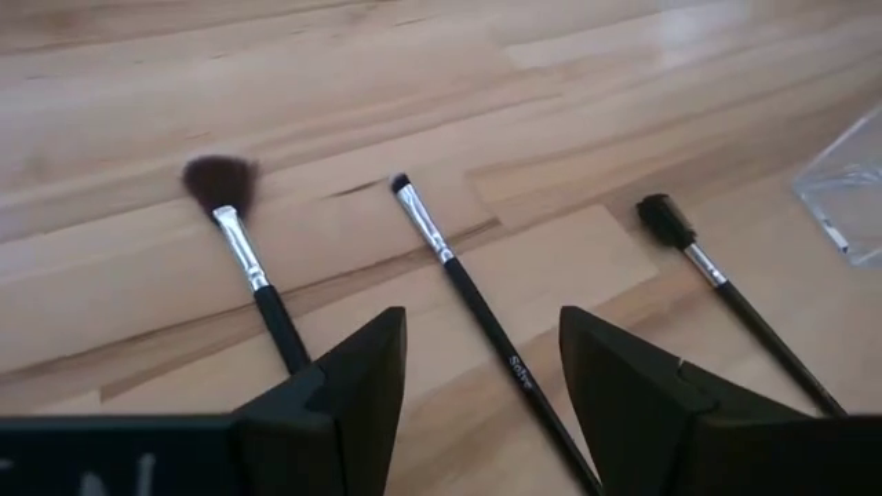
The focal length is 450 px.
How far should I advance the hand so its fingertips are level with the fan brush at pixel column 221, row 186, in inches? 3.5 inches more.
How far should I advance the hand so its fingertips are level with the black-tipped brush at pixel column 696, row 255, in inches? 3.7 inches more.
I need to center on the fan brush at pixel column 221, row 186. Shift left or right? Easy: left.
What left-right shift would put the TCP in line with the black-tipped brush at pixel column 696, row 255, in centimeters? 10.5 centimeters right.
